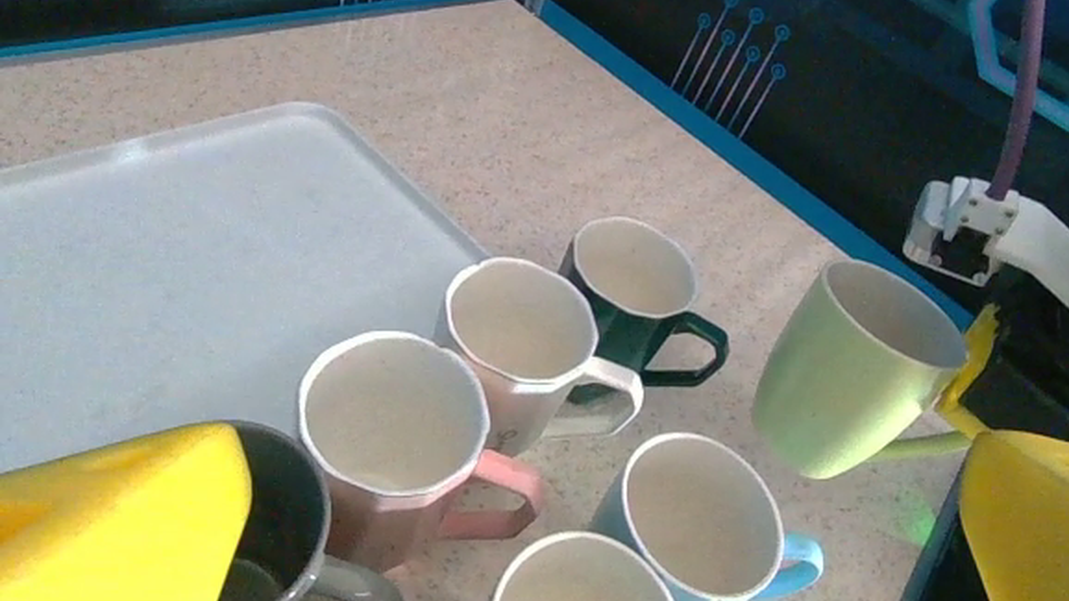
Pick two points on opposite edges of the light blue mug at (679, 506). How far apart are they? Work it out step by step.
Physical size: about 8.4 cm
Edges: (633, 455), (761, 598)
Size in pixels = sqrt((761 - 633)^2 + (598 - 455)^2) = 192 px
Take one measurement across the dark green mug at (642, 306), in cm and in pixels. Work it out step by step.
Physical size: about 12.0 cm
Edges: (600, 218), (681, 386)
Size in pixels = sqrt((681 - 600)^2 + (386 - 218)^2) = 187 px
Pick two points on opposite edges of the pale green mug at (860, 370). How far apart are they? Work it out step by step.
Physical size: about 10.9 cm
Edges: (860, 261), (860, 463)
Size in pixels = 463 - 261 = 202 px
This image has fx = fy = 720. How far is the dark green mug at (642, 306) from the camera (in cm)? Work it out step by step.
Distance = focal length * physical size / size in pixels = 720 * 12.0 / 187 = 46.2 cm
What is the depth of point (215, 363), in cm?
41.7
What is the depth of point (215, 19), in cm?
69.4
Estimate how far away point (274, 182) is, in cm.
54.1
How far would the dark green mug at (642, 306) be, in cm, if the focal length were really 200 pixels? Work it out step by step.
Distance = focal length * physical size / size in pixels = 200 * 12.0 / 187 = 12.8 cm
